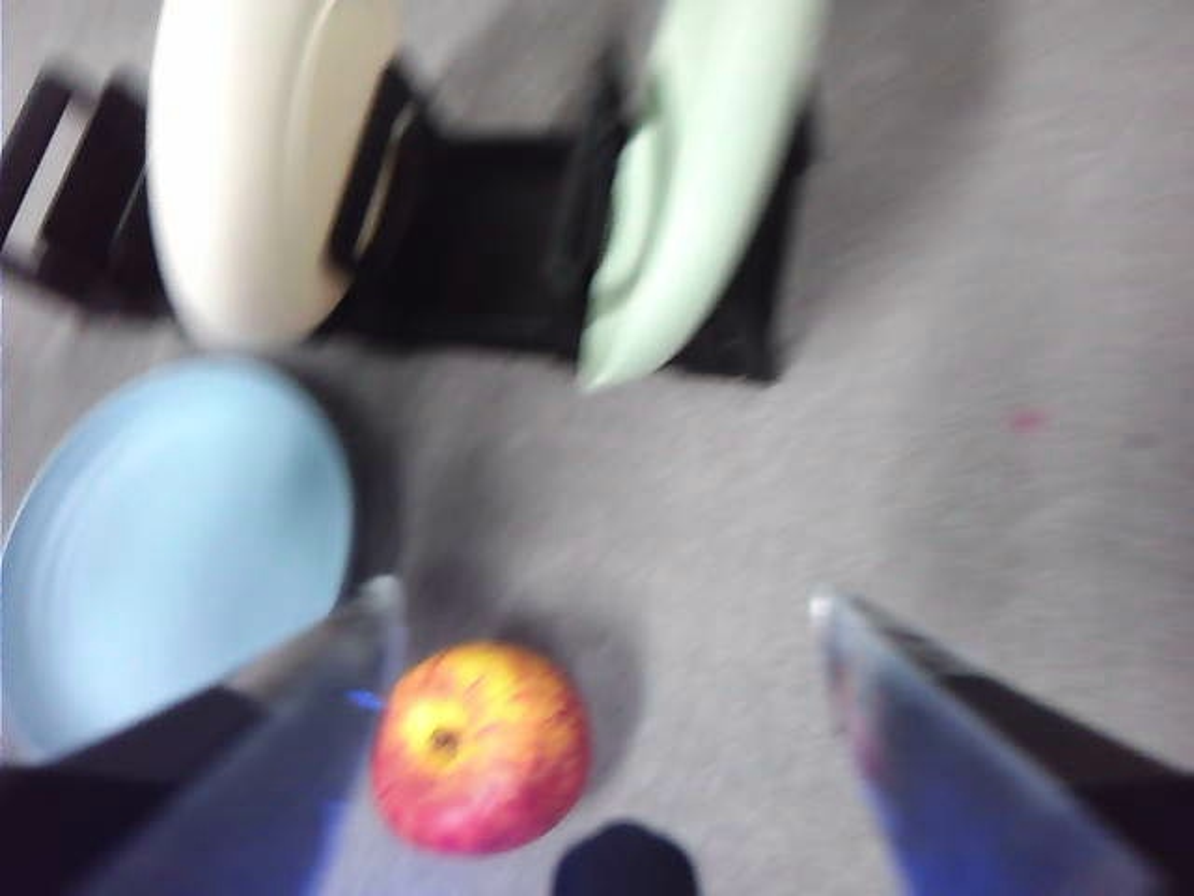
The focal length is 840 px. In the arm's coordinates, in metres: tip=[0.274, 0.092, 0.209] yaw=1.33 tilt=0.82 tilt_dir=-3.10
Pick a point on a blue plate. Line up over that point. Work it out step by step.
Blue plate: pixel (180, 540)
Where the gripper would land: (759, 724)
Gap right in the image ≈ -0.271 m
Gap up in the image ≈ 0.088 m
Image right, in the arm's axes = (cos(yaw), sin(yaw)) = (cos(1.33), sin(1.33)) = (0.238, 0.971)
Image up, in the arm's axes = (-sin(yaw), cos(yaw)) = (-0.971, 0.238)
Move = gap right * image right + gap up * image up = -0.271 * (0.238, 0.971) + 0.088 * (-0.971, 0.238) = (-0.150, -0.242) m
New position = tip + move = (0.274, 0.092) + (-0.150, -0.242) = (0.124, -0.150) m
Distance to move = sqrt((-0.150)^2 + (-0.242)^2) = 0.285 m
Already lined up (within 0.02 m)? 0.285 >= 0.02, so no
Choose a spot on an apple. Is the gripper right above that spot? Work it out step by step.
Apple: pixel (482, 736)
Where the gripper would land: (759, 724)
Gap right in the image ≈ -0.082 m
Gap up in the image ≈ -0.008 m
Image right, in the arm's axes = (cos(yaw), sin(yaw)) = (cos(1.33), sin(1.33)) = (0.238, 0.971)
Image up, in the arm's axes = (-sin(yaw), cos(yaw)) = (-0.971, 0.238)
Move = gap right * image right + gap up * image up = -0.082 * (0.238, 0.971) + (-0.008) * (-0.971, 0.238) = (-0.012, -0.082) m
New position = tip + move = (0.274, 0.092) + (-0.012, -0.082) = (0.262, 0.010) m
Distance to move = sqrt((-0.012)^2 + (-0.082)^2) = 0.083 m
Lined up (within 0.02 m)? 0.083 >= 0.02, so no
